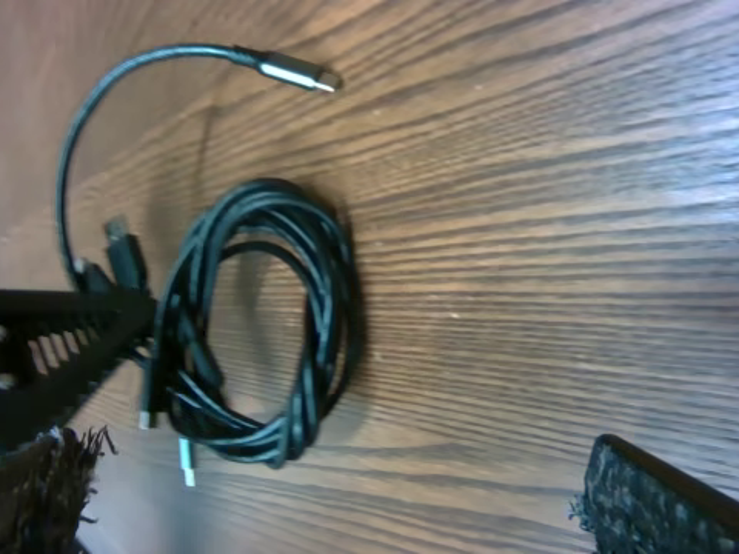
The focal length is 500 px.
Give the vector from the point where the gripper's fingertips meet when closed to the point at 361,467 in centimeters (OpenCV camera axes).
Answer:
(0.1, 4.8, 12.1)

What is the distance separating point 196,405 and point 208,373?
15 millimetres

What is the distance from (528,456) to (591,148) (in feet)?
0.309

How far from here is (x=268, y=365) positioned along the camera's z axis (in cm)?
25.4

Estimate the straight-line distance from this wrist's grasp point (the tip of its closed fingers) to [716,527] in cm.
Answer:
5.7

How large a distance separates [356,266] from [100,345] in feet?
0.369

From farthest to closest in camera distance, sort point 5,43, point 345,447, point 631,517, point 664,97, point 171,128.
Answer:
1. point 5,43
2. point 171,128
3. point 345,447
4. point 664,97
5. point 631,517

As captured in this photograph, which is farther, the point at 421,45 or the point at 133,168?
the point at 133,168

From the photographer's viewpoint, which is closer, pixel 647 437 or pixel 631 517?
pixel 631 517

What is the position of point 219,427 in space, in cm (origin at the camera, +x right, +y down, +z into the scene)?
(-6.5, 6.5, 21.2)

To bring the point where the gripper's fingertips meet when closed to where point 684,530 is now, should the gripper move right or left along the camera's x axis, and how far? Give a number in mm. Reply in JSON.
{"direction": "right", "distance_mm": 48}

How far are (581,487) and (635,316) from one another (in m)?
0.056

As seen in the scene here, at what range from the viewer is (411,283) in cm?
18.1

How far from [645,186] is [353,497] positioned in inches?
6.84

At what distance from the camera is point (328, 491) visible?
9.30 inches

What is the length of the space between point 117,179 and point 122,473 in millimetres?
283

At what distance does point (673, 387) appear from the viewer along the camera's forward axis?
0.128 meters

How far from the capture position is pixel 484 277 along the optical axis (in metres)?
0.160

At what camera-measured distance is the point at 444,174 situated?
0.538ft

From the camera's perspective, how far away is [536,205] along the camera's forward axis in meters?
0.144

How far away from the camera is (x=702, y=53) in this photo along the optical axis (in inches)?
4.44

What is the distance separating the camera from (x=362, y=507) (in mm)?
221

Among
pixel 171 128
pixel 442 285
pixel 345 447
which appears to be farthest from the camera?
pixel 171 128

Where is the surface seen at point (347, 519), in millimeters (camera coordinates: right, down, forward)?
(-11, 112, 229)

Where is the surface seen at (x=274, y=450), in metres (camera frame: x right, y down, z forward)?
(-0.039, 0.071, 0.202)

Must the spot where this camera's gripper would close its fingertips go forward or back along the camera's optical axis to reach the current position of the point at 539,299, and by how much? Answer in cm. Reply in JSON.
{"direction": "forward", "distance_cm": 5.3}

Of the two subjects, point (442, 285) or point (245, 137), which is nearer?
point (442, 285)
